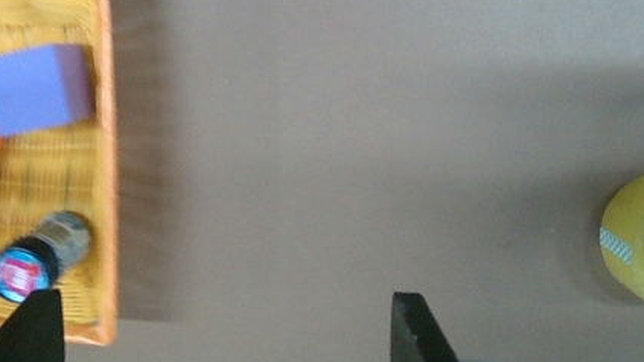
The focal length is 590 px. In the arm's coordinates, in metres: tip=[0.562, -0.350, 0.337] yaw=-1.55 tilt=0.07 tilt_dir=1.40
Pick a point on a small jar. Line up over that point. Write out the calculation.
Small jar: at (38, 260)
Going straight down, the gripper lands at: (280, 151)
Error right in the image ≈ -0.172 m
Error up in the image ≈ -0.066 m
Image right, in the arm's axes = (cos(yaw), sin(yaw)) = (cos(-1.55), sin(-1.55)) = (0.021, -1.000)
Image up, in the arm's axes = (-sin(yaw), cos(yaw)) = (1.000, 0.021)
Move = error right × image right + error up × image up = -0.172 × (0.021, -1.000) + (-0.066) × (1.000, 0.021) = (-0.070, 0.171) m
Goal = tip + move = (0.562, -0.350) + (-0.070, 0.171) = (0.492, -0.179) m
Distance to move = √((-0.070)² + 0.171²) = 0.185 m
Lined up before moving (within 0.02 m)? 0.185 ≥ 0.02, so no
